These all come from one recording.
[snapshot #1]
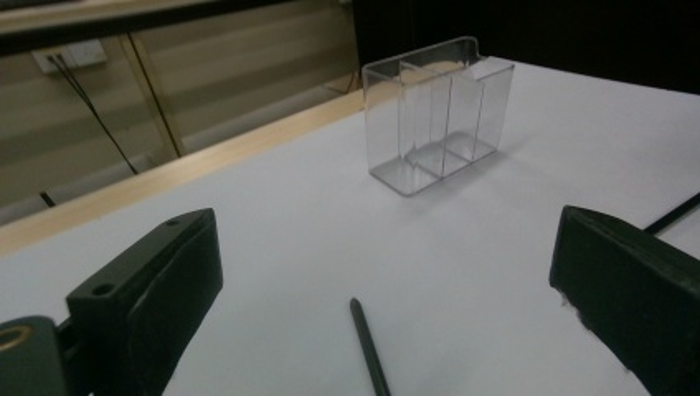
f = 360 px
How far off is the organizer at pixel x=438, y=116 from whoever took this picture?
That's 28.2 centimetres.

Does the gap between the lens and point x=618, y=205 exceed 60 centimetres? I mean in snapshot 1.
No

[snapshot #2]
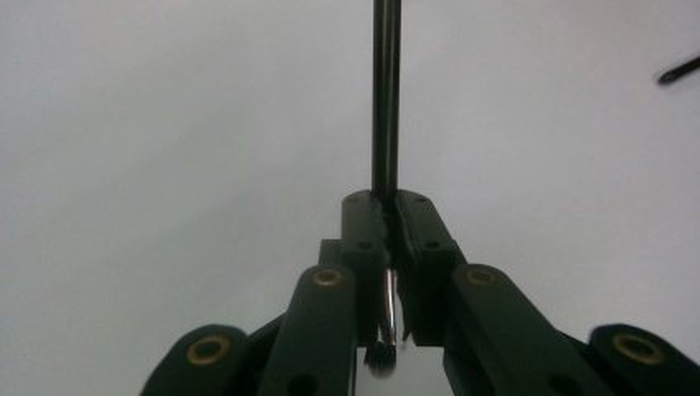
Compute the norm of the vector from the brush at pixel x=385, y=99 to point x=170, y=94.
About 12.6 centimetres.

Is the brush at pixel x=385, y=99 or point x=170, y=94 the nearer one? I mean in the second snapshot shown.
That would be the brush at pixel x=385, y=99.

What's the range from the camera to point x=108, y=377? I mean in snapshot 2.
It's about 12.5 centimetres away.

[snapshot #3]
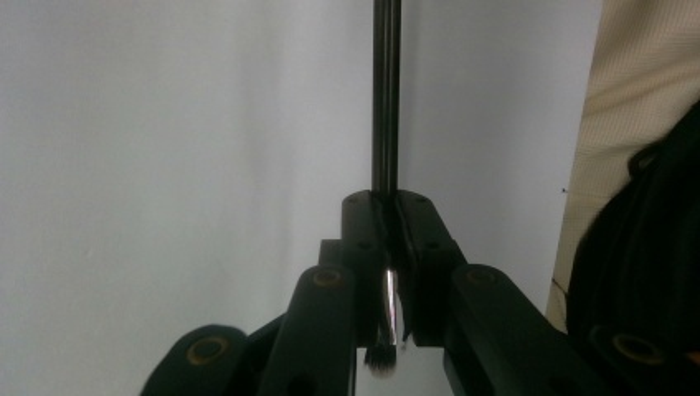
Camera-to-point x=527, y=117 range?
Close to 17.8 centimetres.

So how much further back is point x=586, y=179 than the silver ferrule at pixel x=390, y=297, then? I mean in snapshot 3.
Close to 16.5 centimetres.

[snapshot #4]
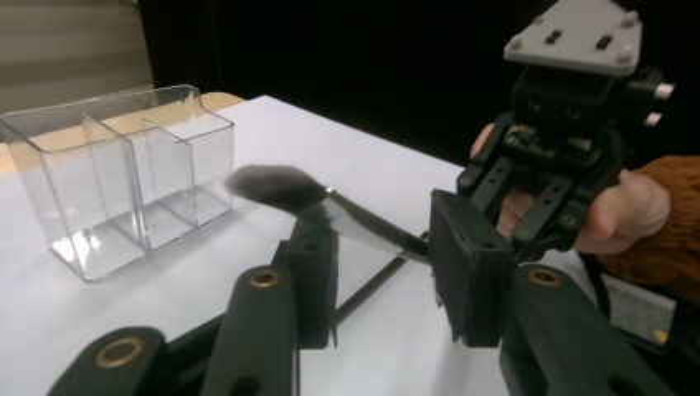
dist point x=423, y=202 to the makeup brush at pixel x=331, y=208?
About 33.1 centimetres apart.

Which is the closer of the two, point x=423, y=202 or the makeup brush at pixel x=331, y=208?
Closer: the makeup brush at pixel x=331, y=208

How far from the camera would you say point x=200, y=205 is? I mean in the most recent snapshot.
About 29.2 centimetres.

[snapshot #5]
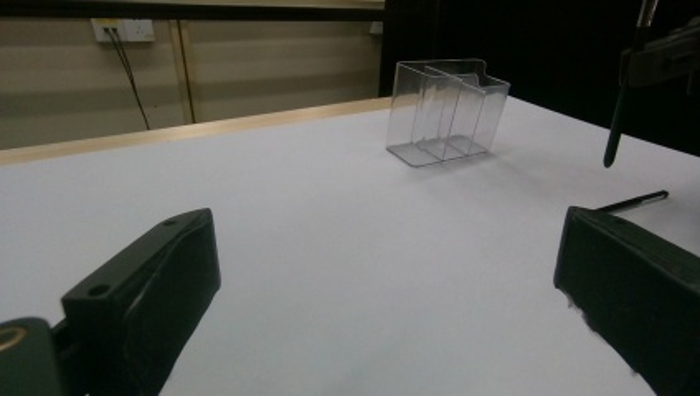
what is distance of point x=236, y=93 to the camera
Roughly 147.5 centimetres from the viewpoint.

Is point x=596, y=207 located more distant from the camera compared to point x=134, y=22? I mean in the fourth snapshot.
No

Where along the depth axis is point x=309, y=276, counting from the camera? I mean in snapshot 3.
Roughly 7.4 centimetres from the viewpoint.

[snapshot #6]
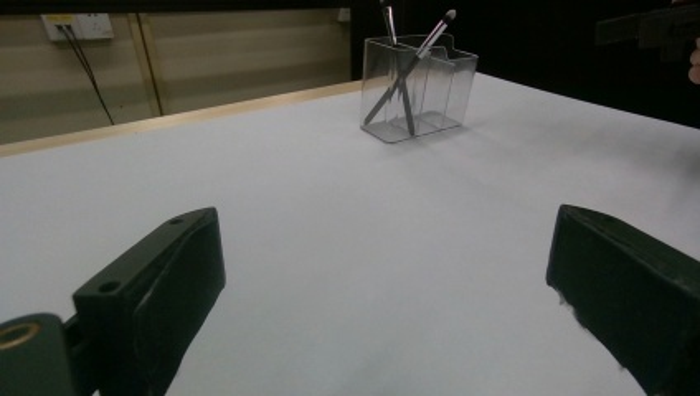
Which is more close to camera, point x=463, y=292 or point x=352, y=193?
Point x=463, y=292 is closer to the camera.

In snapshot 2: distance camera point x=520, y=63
It's 20.4 centimetres away.

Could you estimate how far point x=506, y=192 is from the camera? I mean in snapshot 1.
Roughly 30.7 centimetres from the viewpoint.

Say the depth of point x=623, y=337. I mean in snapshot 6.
Estimated at 7.0 centimetres.

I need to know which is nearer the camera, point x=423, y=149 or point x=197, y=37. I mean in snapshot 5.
It looks like point x=423, y=149 is nearer.

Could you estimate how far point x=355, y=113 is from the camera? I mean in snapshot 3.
Its depth is about 17.2 centimetres.

